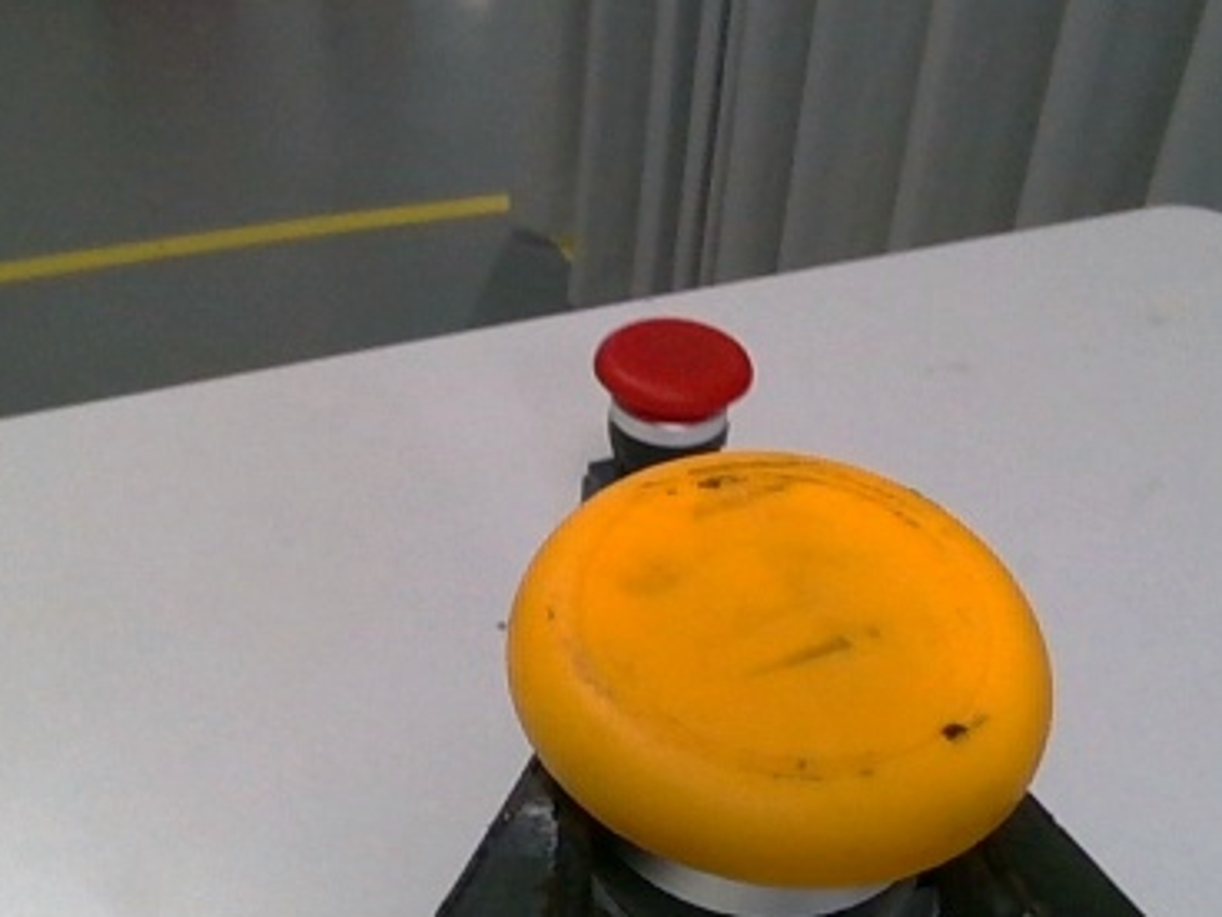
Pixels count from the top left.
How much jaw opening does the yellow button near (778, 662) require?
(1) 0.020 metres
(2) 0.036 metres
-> (2) 0.036 metres
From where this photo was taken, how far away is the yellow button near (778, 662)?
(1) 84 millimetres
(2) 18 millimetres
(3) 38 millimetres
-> (1) 84 millimetres
